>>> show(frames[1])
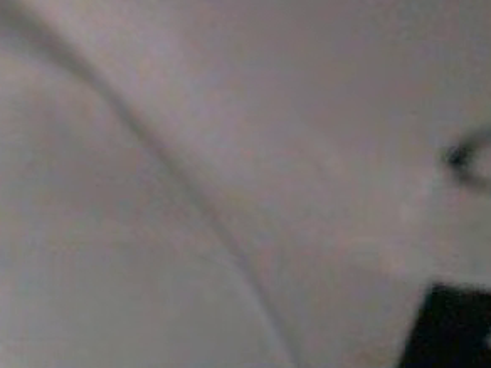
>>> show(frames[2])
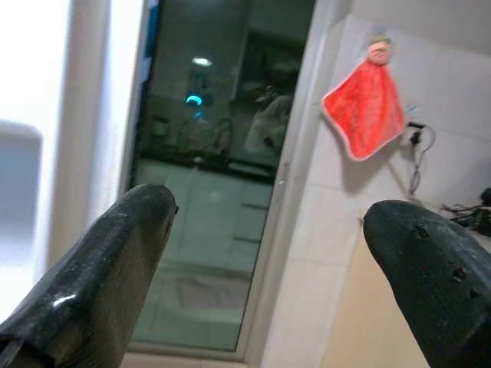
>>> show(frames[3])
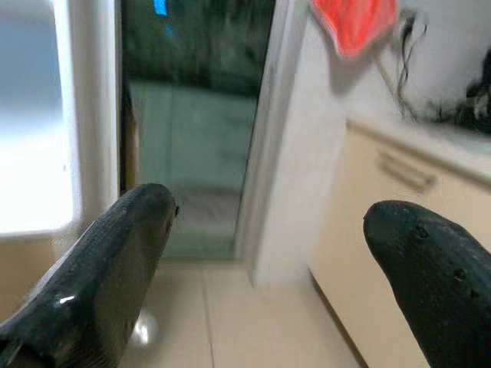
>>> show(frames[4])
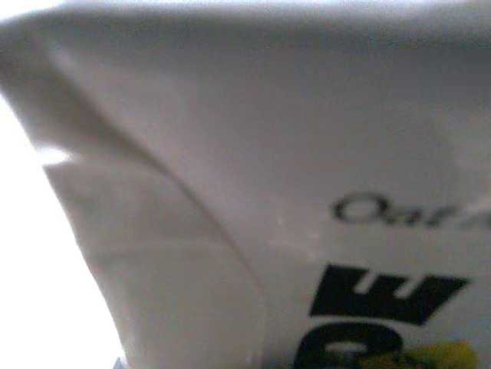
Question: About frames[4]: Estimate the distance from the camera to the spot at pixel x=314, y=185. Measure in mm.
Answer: 93

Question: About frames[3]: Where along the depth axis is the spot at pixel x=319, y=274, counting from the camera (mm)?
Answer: 1093

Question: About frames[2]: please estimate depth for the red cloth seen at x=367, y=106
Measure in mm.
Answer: 916

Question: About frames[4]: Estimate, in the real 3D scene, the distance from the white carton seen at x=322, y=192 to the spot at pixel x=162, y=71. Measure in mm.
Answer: 56

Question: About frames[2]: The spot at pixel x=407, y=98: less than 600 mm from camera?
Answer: Nope

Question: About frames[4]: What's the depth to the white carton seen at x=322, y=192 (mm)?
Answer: 93

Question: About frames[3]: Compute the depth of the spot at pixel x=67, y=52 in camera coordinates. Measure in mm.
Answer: 253

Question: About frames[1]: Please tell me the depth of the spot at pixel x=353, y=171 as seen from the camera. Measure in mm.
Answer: 78

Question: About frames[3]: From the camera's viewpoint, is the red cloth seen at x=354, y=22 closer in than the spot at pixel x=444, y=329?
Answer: Nope

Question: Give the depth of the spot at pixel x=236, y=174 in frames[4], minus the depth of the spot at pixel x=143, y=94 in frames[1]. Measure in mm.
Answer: 29

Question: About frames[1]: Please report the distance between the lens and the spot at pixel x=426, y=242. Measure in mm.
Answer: 80

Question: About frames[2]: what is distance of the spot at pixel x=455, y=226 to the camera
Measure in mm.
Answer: 71

